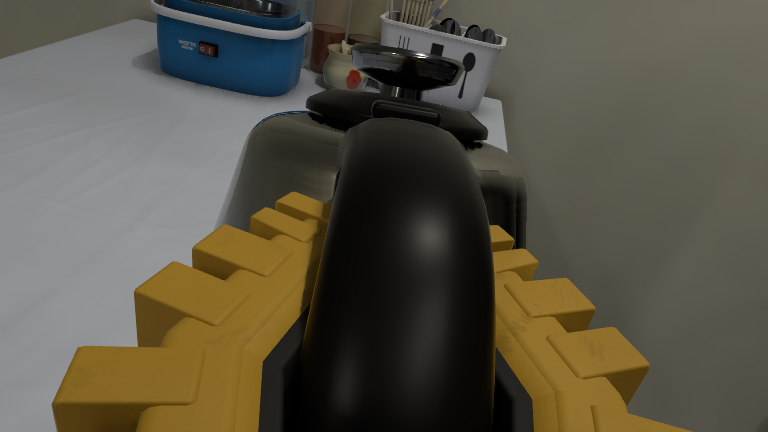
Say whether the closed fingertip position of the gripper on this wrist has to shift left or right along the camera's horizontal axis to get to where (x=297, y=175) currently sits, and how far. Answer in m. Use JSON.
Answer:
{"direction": "left", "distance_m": 0.022}

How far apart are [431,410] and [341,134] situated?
8.4 cm

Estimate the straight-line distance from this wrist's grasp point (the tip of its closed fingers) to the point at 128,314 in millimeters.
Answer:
308

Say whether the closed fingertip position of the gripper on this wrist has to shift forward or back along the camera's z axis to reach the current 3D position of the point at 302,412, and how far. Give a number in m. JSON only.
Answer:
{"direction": "back", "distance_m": 0.044}

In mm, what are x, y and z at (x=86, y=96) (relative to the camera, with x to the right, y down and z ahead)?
(-365, -147, 658)

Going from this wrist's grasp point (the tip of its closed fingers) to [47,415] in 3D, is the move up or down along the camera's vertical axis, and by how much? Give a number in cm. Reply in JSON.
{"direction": "down", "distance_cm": 9.2}

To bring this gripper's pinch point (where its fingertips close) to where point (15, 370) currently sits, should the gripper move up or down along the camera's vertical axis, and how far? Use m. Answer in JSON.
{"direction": "down", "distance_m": 0.074}

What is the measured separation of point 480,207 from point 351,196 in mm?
22

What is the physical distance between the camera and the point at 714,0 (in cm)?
85.7

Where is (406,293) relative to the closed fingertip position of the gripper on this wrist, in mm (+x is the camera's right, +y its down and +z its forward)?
(3, -5, -41)

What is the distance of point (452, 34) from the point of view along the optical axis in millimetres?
878

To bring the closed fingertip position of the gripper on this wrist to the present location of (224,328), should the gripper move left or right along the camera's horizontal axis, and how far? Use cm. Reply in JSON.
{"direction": "left", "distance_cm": 2.3}

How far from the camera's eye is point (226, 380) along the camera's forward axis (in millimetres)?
69

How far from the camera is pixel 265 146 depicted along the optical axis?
14.4 centimetres

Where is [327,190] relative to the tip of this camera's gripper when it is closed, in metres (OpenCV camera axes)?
(-0.014, -0.023, 0.014)

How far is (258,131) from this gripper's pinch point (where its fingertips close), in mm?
65

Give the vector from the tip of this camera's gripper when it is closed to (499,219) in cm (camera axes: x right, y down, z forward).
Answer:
(3.1, -1.6, 2.4)

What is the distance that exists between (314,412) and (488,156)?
0.095m

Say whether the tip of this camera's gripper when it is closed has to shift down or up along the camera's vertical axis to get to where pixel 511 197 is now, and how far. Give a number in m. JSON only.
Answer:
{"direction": "up", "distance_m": 0.021}

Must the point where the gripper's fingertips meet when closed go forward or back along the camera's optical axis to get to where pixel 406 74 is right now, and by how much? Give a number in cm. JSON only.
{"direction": "forward", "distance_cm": 3.4}
